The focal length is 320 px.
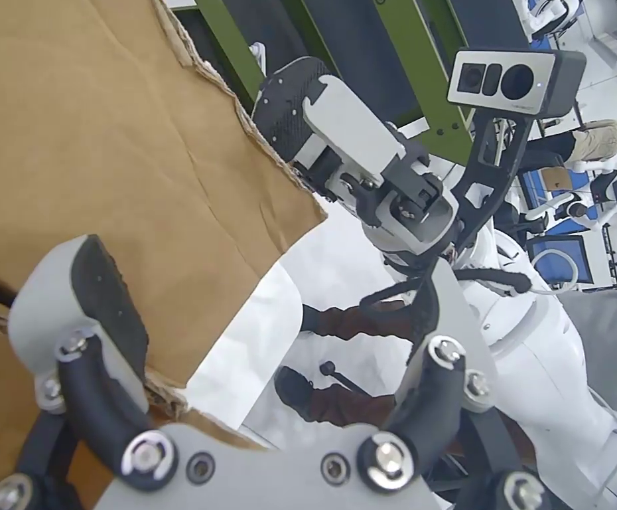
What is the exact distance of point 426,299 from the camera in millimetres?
108

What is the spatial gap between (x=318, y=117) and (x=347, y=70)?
104.7cm

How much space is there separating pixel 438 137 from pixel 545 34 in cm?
282.9

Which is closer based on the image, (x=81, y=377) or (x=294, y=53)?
(x=81, y=377)

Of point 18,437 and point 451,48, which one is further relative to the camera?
point 451,48

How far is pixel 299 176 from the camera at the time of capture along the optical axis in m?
0.225

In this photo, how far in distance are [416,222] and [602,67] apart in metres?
6.347

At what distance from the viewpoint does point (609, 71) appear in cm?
431.0

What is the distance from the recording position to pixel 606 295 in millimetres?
738

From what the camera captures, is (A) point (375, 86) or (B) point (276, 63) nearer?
(B) point (276, 63)

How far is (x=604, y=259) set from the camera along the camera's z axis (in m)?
3.716

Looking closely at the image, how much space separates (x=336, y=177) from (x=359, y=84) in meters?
1.020

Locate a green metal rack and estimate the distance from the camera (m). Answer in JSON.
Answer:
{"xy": [389, 10], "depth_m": 0.510}

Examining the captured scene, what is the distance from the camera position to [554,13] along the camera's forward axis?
7.663 feet

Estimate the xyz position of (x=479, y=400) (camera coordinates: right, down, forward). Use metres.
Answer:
(0.042, 0.036, 0.082)

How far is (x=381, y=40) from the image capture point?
39.32 inches

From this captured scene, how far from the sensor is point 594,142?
2815 millimetres

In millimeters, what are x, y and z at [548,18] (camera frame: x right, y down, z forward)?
(1826, -1779, 2363)
